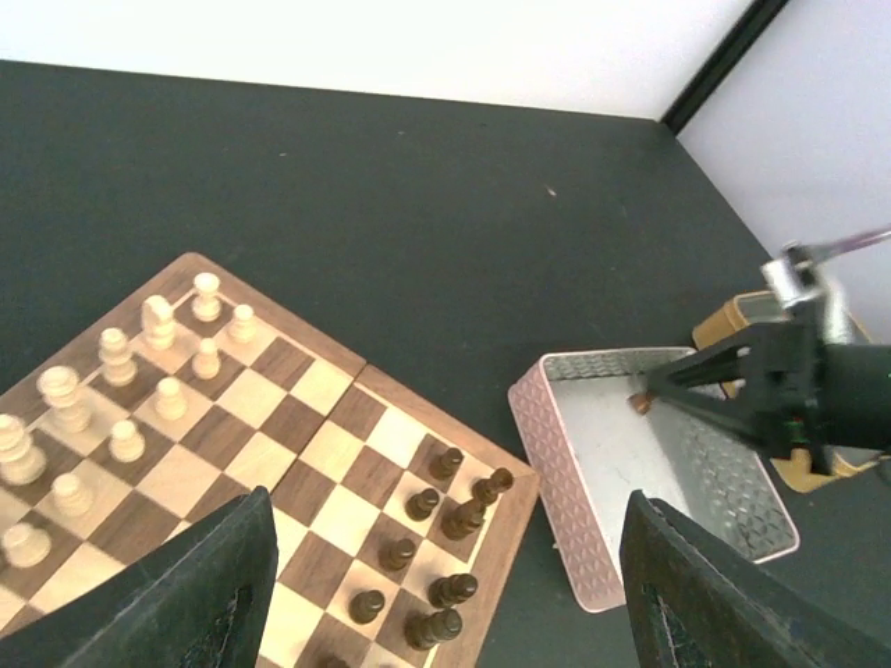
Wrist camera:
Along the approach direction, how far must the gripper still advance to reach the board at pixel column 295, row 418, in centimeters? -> 20.3 centimeters more.
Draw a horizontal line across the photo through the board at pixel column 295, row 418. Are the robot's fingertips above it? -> No.
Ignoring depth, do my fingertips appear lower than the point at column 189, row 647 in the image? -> No.
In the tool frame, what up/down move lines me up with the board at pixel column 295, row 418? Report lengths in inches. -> Shift 4.5 inches down.
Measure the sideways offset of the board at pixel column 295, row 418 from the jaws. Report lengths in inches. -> About 3.7 inches to the left, I think.
